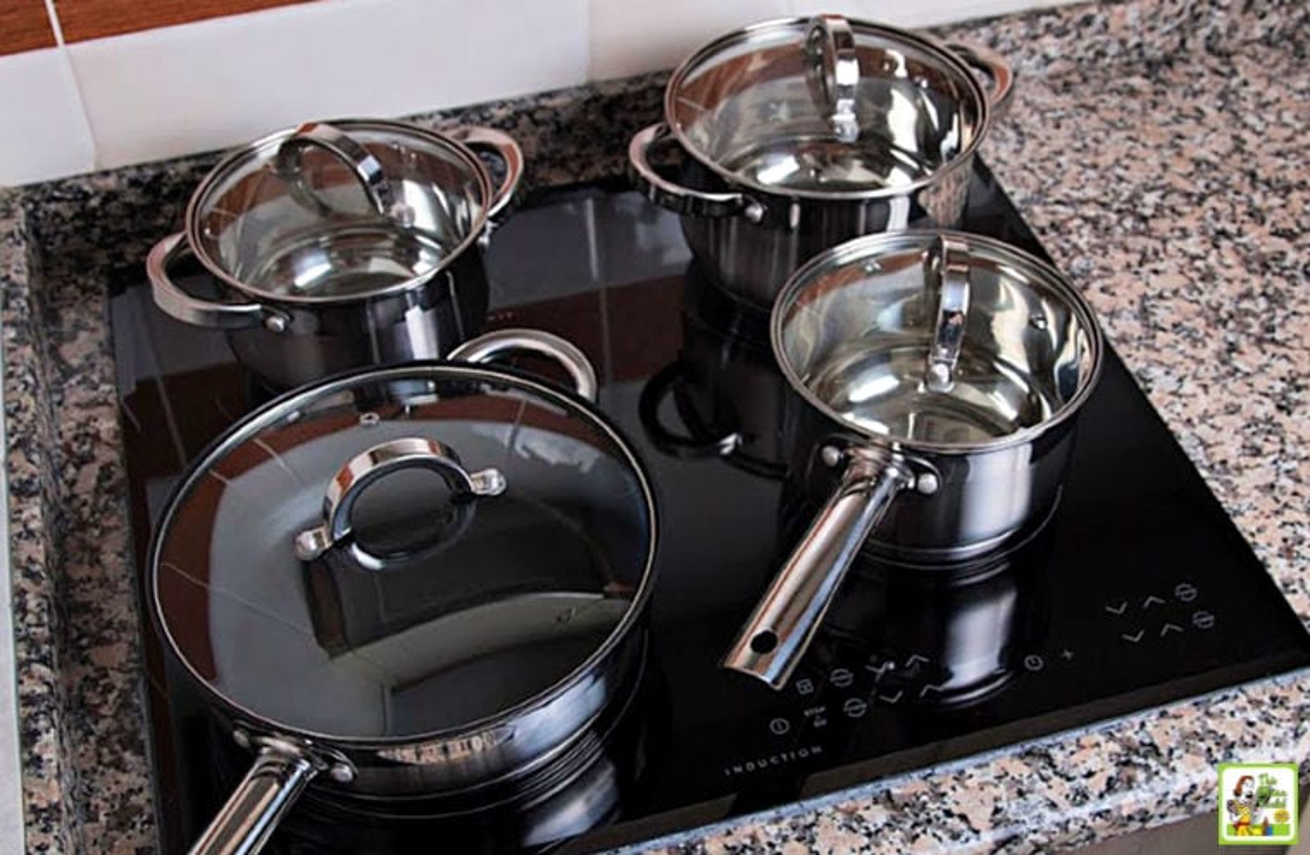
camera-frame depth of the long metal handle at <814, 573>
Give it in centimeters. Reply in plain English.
The depth at the long metal handle at <814, 573> is 108.3 centimetres.
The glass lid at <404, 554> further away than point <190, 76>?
No.
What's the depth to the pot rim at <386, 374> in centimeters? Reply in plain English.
The pot rim at <386, 374> sits 118.1 centimetres from the camera.
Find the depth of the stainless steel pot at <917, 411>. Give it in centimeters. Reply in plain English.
Relative to the camera, the stainless steel pot at <917, 411> sits at a depth of 123.5 centimetres.
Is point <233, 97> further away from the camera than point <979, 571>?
Yes.
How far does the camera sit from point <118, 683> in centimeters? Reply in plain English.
Looking through the camera, point <118, 683> is about 113.7 centimetres away.
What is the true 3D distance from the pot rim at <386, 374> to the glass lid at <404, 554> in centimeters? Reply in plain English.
The distance separating the pot rim at <386, 374> and the glass lid at <404, 554> is roughly 10.6 centimetres.
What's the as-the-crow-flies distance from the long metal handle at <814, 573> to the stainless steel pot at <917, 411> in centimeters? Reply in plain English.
In the real scene, the long metal handle at <814, 573> and the stainless steel pot at <917, 411> are separated by 18.1 centimetres, point to point.
